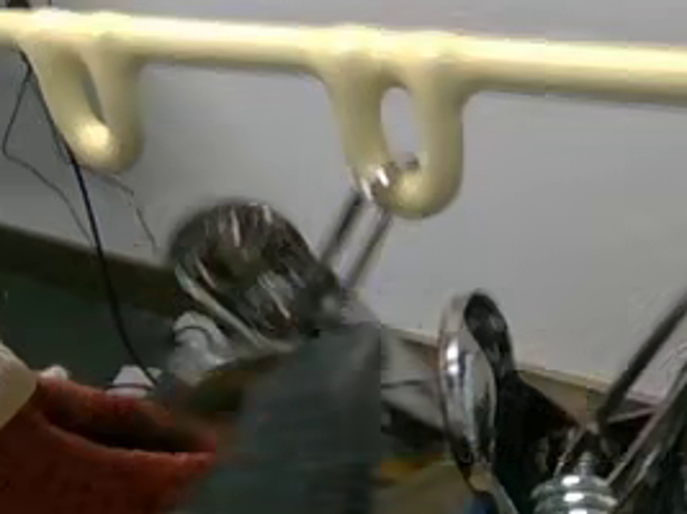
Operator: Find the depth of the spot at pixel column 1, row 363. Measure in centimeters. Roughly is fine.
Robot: About 18cm
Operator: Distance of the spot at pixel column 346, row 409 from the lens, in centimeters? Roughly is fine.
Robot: About 8cm
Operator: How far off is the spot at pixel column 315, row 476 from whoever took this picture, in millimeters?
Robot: About 75mm
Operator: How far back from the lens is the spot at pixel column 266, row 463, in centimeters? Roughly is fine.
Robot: About 8cm
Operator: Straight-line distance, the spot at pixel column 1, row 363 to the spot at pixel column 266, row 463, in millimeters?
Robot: About 112mm
